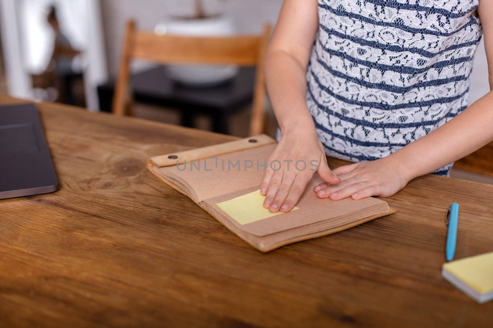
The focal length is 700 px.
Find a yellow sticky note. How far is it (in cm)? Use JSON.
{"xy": [247, 208], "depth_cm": 102.2}
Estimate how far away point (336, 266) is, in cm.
93.4
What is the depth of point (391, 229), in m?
1.00
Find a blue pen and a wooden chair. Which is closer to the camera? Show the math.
Blue pen: at (451, 230), depth ≈ 98.2 cm
Wooden chair: at (194, 55), depth ≈ 171.2 cm
Depths: 98.2 < 171.2
Closer to the camera: blue pen
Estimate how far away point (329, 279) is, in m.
0.92
